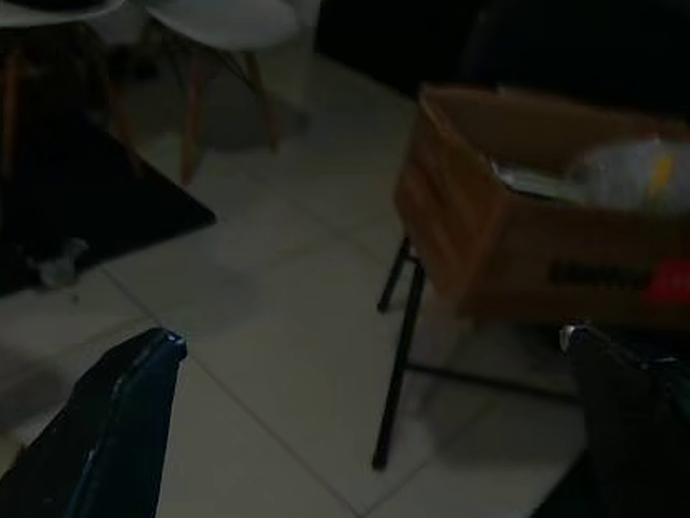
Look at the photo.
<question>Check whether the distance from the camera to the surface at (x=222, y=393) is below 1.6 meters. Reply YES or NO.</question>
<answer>YES</answer>
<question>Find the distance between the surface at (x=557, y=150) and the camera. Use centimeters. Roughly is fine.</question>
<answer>Roughly 102 centimeters from the viewpoint.</answer>
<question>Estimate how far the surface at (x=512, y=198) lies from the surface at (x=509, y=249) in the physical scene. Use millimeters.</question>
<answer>Just about 65 millimeters.</answer>
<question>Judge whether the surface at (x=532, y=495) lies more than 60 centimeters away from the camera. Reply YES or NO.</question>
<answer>YES</answer>
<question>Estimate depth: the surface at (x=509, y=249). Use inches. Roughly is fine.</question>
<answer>It's 30 inches away.</answer>
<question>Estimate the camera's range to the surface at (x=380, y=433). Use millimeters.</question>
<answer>The surface at (x=380, y=433) sits about 1092 millimeters away.</answer>
